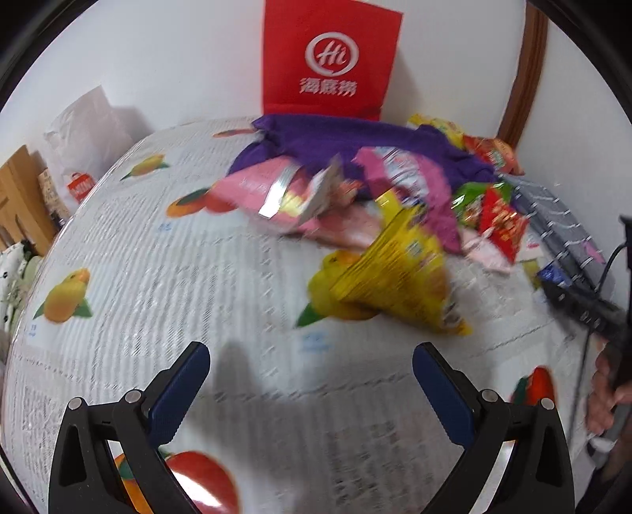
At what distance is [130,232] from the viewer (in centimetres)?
18.8

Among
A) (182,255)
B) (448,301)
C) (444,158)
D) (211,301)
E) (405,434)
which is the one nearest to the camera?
(405,434)

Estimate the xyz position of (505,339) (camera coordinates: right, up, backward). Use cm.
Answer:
(15.0, -5.0, -13.9)

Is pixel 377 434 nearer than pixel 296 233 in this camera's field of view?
Yes

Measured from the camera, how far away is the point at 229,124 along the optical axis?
40.6cm

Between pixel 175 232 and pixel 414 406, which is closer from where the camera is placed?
pixel 414 406

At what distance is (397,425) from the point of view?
106 millimetres

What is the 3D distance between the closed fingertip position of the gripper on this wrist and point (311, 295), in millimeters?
34

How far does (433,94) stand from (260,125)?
0.471 meters

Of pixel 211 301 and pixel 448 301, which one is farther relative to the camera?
pixel 211 301

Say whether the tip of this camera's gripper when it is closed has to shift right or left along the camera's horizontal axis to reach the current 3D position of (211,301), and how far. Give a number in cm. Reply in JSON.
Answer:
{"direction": "left", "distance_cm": 6.5}

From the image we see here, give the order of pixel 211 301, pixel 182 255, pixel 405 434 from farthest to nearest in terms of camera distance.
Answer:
1. pixel 182 255
2. pixel 211 301
3. pixel 405 434

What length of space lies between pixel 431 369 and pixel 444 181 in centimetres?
16.1

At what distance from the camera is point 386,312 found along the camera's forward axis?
149 mm

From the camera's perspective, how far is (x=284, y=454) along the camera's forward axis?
95 millimetres

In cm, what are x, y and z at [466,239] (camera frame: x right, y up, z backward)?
(14.0, 3.2, -18.6)

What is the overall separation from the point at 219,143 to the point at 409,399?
408 mm

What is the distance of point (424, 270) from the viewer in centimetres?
12.4

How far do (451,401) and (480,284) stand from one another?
0.493 feet

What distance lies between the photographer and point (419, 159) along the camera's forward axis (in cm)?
17.2

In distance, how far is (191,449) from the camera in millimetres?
89

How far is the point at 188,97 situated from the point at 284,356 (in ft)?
1.836

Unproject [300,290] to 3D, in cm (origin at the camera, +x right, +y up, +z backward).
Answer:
(-0.7, -1.1, -15.9)

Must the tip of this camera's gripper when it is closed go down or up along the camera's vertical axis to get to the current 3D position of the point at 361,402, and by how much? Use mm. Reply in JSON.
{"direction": "down", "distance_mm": 33}

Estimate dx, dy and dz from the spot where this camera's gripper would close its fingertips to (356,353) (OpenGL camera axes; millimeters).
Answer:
(26, -10, -1)

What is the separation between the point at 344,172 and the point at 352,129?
209 mm

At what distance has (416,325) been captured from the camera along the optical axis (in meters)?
0.144
